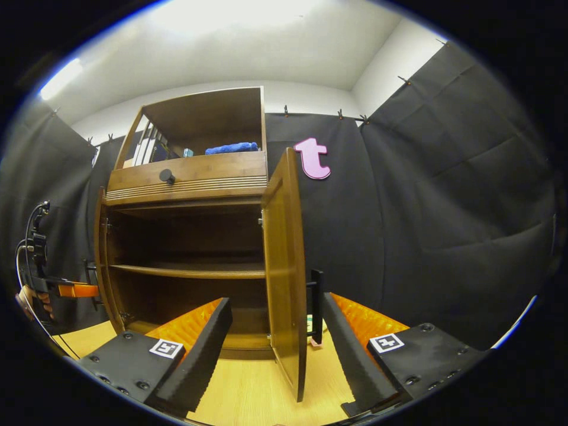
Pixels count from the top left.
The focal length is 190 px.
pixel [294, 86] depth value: 214.4 centimetres
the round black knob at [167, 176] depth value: 45.2 centimetres
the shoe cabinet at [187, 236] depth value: 79.0 centimetres
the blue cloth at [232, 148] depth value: 57.3 centimetres
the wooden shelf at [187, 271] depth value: 49.2 centimetres
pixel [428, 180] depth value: 72.7 centimetres
